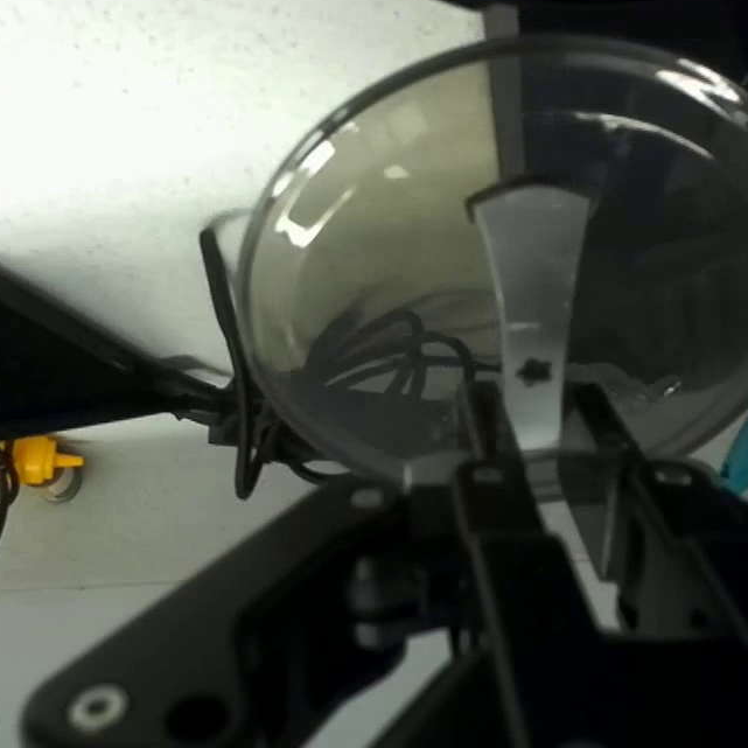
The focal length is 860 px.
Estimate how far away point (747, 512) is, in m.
0.121
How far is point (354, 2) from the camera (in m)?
0.254
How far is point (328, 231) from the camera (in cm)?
17.3
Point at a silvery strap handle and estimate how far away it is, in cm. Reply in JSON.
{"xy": [539, 257], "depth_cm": 16.2}
